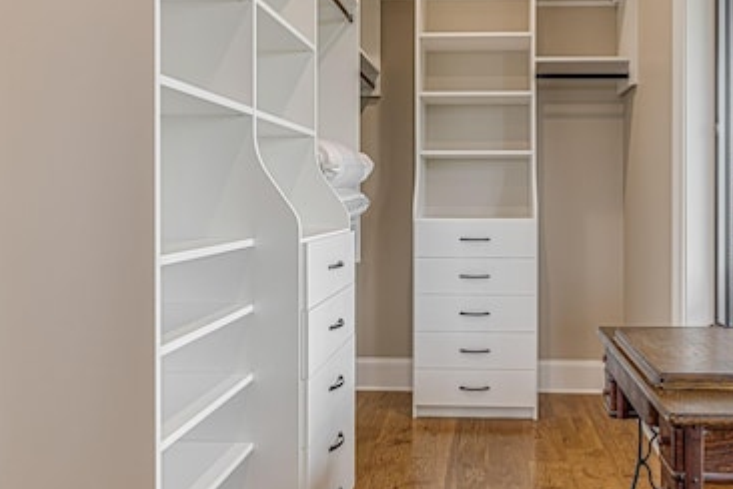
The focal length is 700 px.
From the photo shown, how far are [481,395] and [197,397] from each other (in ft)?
6.70

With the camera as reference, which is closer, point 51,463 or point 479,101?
point 51,463

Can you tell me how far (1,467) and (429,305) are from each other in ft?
7.73

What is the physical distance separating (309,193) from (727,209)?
158 cm

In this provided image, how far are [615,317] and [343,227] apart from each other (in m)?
2.17

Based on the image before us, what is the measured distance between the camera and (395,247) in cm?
415

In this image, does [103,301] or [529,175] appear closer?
[103,301]

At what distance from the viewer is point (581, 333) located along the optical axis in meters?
3.99

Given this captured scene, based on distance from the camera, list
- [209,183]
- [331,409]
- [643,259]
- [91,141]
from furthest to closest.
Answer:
1. [643,259]
2. [331,409]
3. [209,183]
4. [91,141]

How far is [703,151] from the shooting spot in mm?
2597

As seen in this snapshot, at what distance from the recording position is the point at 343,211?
244 cm

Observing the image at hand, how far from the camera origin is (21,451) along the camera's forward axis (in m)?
1.45

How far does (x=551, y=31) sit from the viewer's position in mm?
3902

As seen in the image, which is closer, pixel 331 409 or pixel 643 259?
pixel 331 409

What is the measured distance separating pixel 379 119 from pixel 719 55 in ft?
6.76

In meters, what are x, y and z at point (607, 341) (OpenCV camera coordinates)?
(0.70, 0.28, 1.96)

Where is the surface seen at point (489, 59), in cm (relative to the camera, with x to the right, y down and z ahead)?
(71, -107, 390)

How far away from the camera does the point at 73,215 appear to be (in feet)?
4.62

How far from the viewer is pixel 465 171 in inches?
157

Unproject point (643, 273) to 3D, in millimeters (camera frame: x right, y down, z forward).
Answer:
(1389, 148, 3339)

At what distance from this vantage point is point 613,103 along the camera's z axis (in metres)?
3.83

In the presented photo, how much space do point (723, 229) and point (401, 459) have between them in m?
1.66

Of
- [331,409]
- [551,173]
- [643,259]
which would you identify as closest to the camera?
[331,409]
